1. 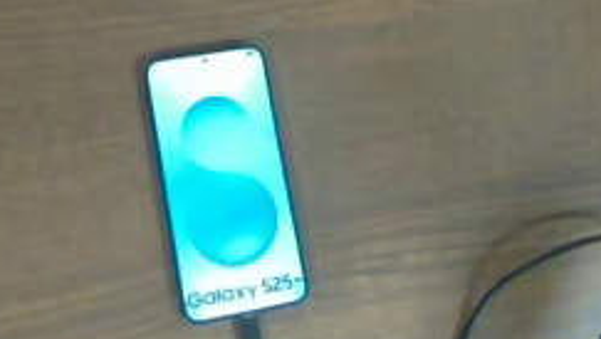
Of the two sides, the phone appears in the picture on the left.
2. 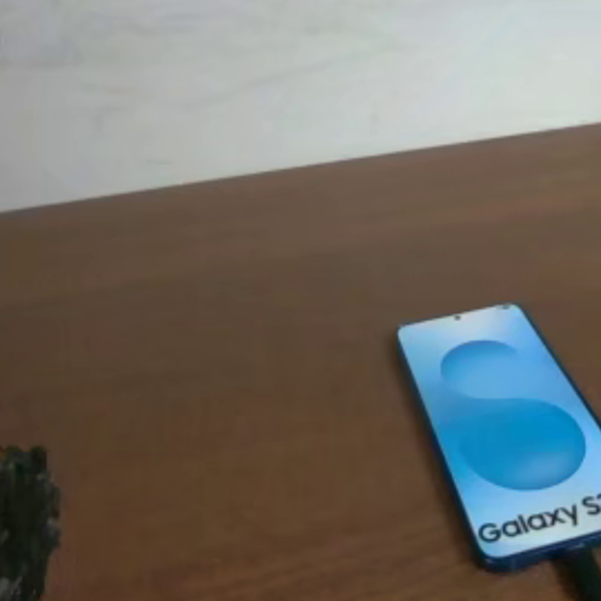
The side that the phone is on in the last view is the right.
